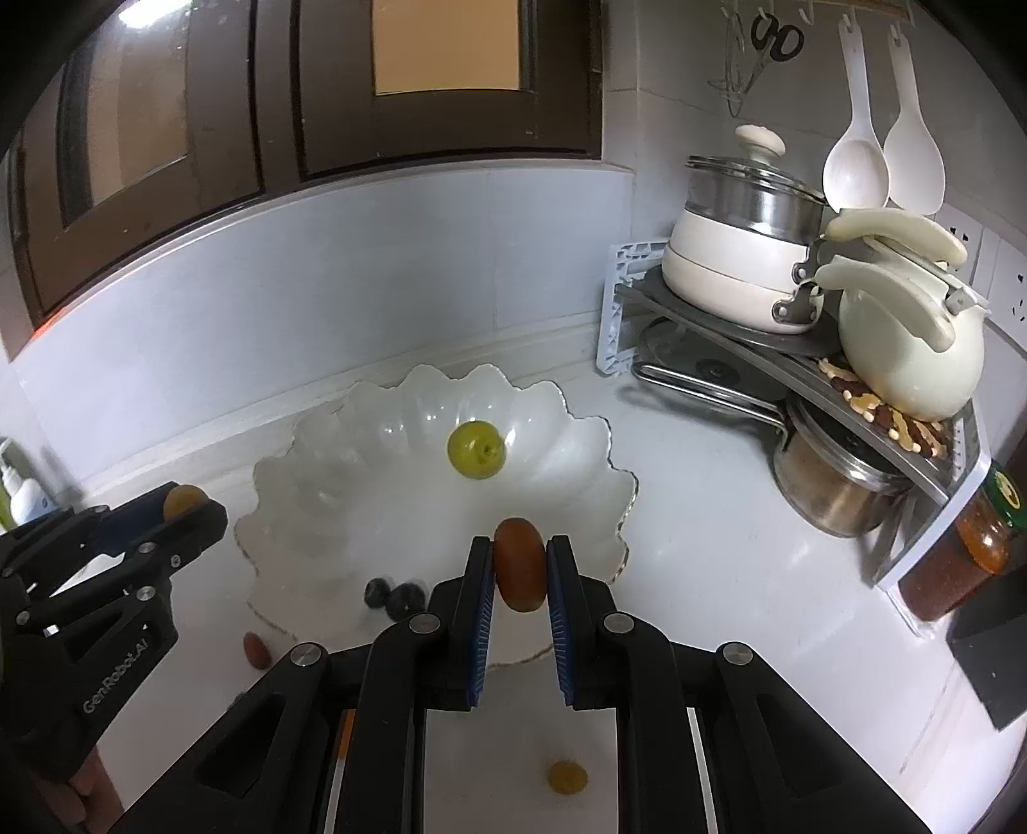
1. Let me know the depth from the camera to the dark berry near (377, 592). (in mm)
240 mm or so.
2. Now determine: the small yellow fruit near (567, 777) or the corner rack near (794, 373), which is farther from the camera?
Probably the corner rack.
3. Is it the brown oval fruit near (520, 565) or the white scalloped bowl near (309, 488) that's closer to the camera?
Should be the brown oval fruit.
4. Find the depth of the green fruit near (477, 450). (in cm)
31.7 cm or so.
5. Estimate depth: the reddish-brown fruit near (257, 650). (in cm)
20.8 cm.
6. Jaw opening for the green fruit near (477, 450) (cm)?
About 5.0 cm across.
